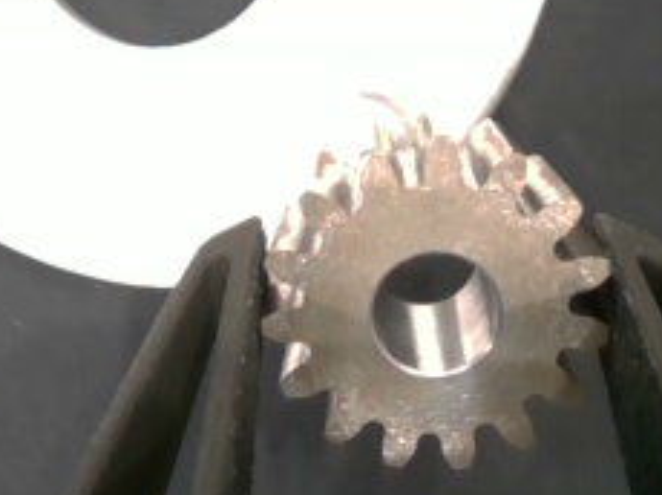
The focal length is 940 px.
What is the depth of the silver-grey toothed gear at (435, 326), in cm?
11.7
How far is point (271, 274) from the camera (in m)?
0.109
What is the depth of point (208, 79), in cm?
17.0
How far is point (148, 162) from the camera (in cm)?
17.5
